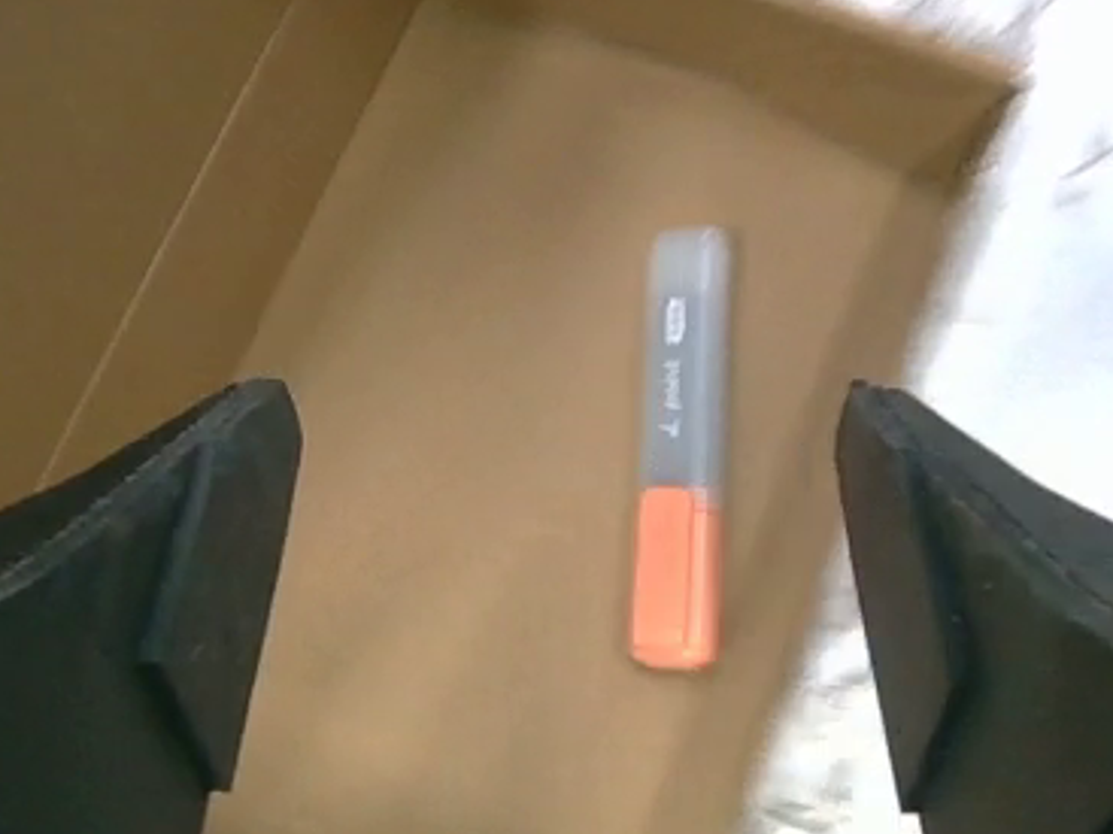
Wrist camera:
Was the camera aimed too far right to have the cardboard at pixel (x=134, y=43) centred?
yes
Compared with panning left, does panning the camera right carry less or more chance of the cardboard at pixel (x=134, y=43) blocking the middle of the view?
less
